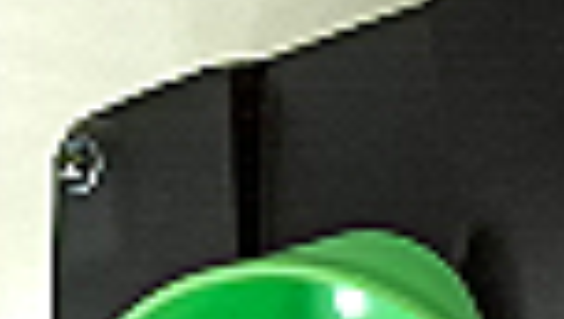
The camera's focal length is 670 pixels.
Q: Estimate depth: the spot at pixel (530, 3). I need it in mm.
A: 434 millimeters
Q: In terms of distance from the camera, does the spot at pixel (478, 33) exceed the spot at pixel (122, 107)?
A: Nope
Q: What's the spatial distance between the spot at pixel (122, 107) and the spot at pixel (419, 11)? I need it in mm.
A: 295 millimeters
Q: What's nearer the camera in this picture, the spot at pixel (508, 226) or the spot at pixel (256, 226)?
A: The spot at pixel (508, 226)
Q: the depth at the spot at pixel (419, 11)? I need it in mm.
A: 559 millimeters
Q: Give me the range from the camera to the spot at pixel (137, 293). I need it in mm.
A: 613 millimeters
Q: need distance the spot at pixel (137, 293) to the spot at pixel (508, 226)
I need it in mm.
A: 340 millimeters
